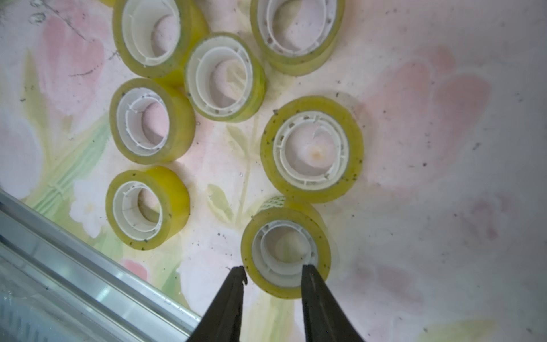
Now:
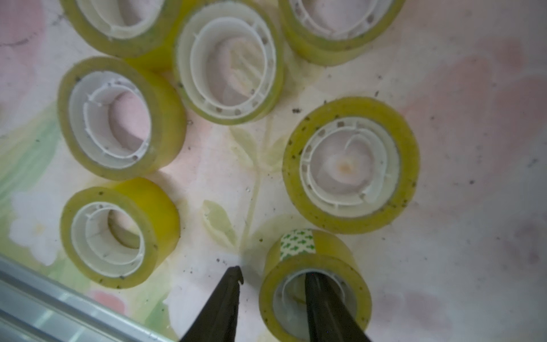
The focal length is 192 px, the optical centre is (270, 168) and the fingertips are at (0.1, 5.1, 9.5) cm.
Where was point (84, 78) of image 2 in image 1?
[127, 93]
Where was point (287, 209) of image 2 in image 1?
[271, 189]
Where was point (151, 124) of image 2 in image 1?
[169, 123]
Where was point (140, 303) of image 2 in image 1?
[159, 271]
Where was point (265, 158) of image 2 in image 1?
[253, 149]
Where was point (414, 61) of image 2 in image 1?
[365, 68]
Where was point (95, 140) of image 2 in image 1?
[132, 137]
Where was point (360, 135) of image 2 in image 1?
[322, 126]
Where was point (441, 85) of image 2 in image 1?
[389, 85]
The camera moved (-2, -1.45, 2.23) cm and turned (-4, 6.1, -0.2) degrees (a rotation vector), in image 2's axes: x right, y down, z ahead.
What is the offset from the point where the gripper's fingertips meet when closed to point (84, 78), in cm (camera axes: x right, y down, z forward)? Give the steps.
In image 1: (127, 93)
Lens distortion: small, but non-square pixels can throw off triangulation
Estimated depth ≈ 7.5 cm
Right of the camera ≈ -7.3 cm
Down from the camera ≈ -3.3 cm
Offset = (right, down, depth) - fingertips = (-7.3, -3.3, 7.5) - (0.1, 5.1, 9.5) = (-7.4, -8.4, -2.0) cm
Between the fingers? no
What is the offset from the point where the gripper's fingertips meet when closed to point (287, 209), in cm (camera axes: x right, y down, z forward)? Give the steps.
In image 1: (271, 189)
Lens distortion: small
With the camera's turn undone = (271, 189) rotated by (4, -6.1, 0.2) degrees = (250, 176)
Shift in x = 250 - 287 = -37 px
Pixels from centre = 250 - 270 = -20 px
Depth = (focal length × move right - pixels from centre × move ahead) / shift = (192 × (-2) - (-20) × 2.23) / (-37) = (-384 - (-44.6)) / (-37) = -339.4 / (-37) = 9.2 cm
Right of the camera ≈ 0.8 cm
Down from the camera ≈ 1.8 cm
Offset = (right, down, depth) - fingertips = (0.8, 1.8, 9.2) - (0.1, 5.1, 9.5) = (0.7, -3.3, -0.3) cm
Between the fingers? no
